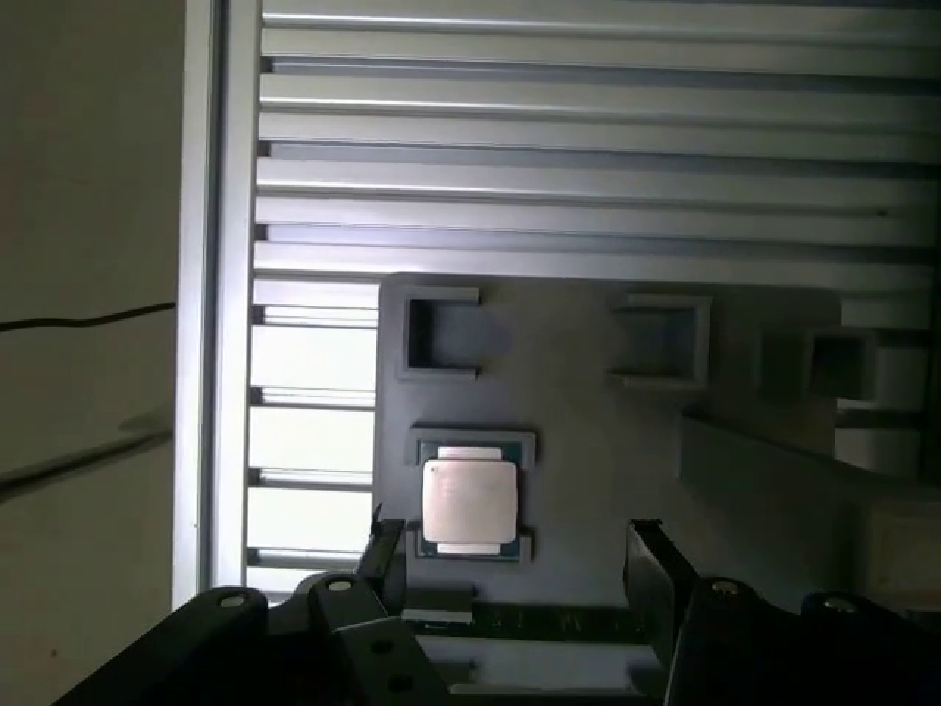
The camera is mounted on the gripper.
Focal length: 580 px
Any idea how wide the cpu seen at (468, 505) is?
1.7 inches
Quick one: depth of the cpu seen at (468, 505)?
10.2 inches
